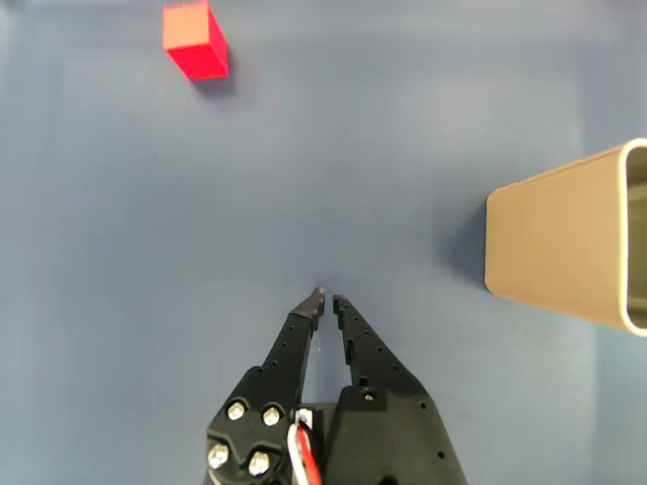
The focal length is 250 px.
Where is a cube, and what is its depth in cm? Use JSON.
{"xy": [194, 41], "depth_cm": 14.3}
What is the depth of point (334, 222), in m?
0.167
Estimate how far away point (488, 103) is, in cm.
16.4
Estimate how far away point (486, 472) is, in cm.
15.8
